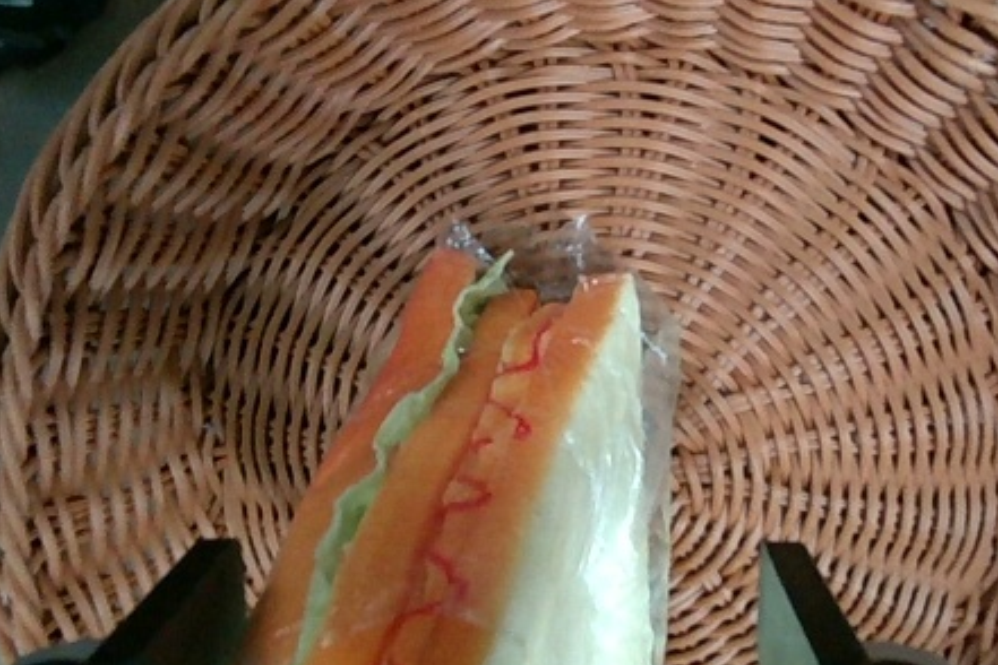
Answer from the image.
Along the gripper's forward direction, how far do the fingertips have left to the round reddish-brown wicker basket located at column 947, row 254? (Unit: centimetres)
6.7
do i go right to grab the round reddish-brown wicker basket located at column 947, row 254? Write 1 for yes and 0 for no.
1
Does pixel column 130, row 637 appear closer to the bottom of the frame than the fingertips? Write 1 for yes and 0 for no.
1
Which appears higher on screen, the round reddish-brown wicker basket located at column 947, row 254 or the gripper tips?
the round reddish-brown wicker basket located at column 947, row 254
